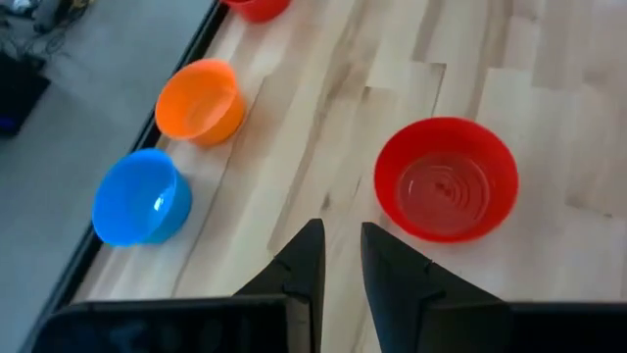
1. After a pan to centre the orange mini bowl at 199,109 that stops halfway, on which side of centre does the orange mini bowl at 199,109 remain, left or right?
Left
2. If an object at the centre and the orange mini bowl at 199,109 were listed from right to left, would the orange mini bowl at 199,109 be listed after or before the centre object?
After
